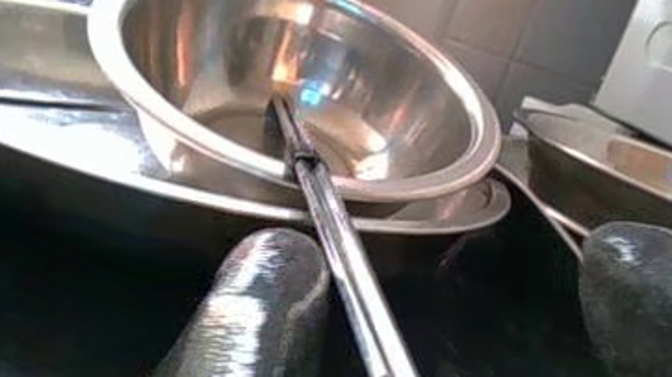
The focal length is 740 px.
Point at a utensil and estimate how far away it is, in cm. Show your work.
Position in the image: (195, 39)
Edge pixels: (92, 44), (496, 123)
Size in the image = √((496 − 92)² + (123 − 44)²) = 412 px
Physical size ≈ 12.2 cm
Depth = focal length × physical size / size in the image = 740 × 12.2 / 412 = 21.9 cm
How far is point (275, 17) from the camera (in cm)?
25.5
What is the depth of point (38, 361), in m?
0.15
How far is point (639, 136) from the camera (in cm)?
56.3
